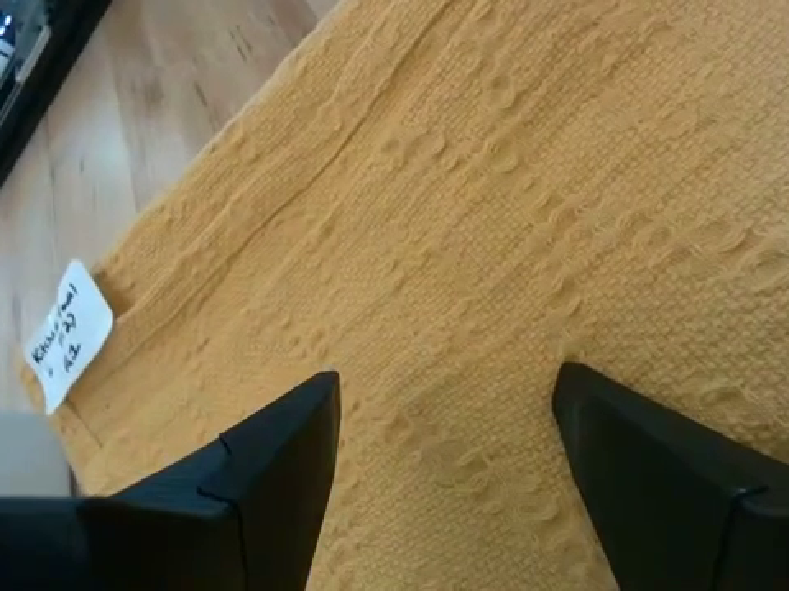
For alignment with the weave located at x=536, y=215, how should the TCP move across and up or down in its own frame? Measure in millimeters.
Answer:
Shift 20 millimeters to the right and 31 millimeters up.
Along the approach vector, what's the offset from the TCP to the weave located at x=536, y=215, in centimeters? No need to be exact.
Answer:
The weave located at x=536, y=215 is 3 centimeters ahead.
